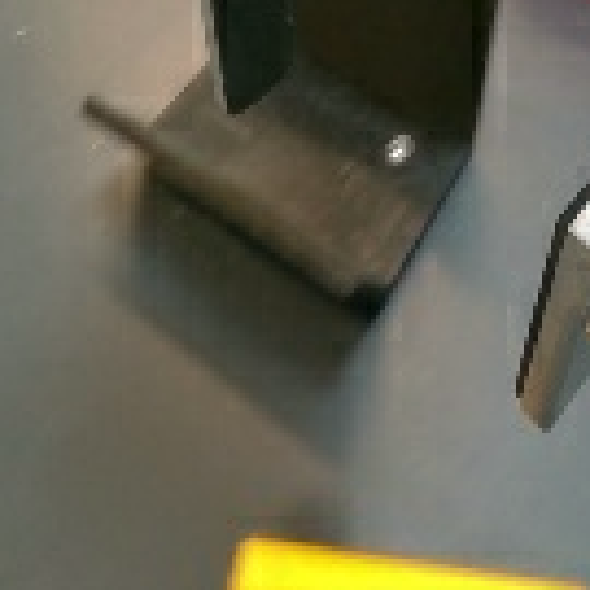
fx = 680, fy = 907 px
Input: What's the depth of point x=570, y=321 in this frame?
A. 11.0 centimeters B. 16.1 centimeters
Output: A. 11.0 centimeters
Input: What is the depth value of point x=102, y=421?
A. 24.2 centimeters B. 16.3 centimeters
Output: A. 24.2 centimeters
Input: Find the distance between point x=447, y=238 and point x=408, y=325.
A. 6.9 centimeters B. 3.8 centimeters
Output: B. 3.8 centimeters
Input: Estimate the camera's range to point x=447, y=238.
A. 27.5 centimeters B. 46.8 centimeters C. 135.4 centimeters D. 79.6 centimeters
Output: A. 27.5 centimeters
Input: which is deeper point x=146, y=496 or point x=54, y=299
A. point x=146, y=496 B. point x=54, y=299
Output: B. point x=54, y=299
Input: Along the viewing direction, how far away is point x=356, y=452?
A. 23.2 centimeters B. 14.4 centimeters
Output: A. 23.2 centimeters
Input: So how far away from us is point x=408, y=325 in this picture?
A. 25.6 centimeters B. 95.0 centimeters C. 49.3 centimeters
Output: A. 25.6 centimeters
